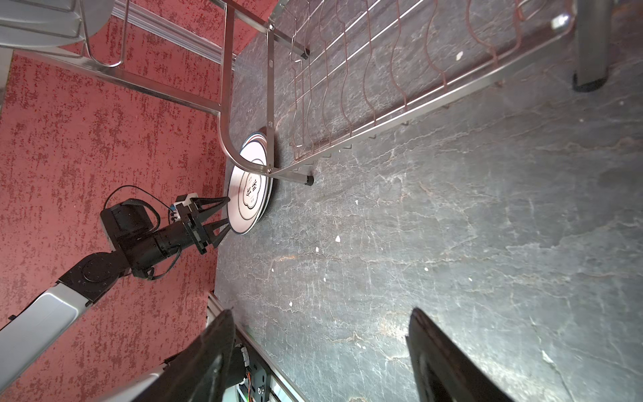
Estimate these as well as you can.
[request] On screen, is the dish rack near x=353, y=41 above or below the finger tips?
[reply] above
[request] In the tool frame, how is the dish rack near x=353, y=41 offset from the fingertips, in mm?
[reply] right by 51, up by 131, forward by 334
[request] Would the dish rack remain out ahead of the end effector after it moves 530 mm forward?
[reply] no
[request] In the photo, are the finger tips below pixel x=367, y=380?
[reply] no
